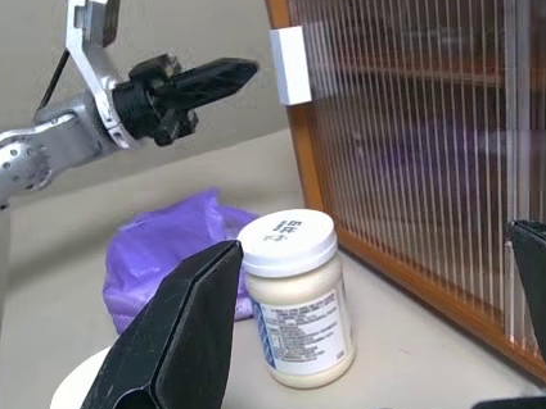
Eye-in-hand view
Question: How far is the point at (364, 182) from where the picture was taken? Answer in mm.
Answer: 336 mm

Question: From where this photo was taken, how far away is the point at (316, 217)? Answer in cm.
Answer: 28.0 cm

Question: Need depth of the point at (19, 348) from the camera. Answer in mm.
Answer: 341 mm

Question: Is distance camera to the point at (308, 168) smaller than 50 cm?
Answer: yep

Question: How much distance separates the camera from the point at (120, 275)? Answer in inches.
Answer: 13.7 in

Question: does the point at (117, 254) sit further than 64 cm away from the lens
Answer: nope

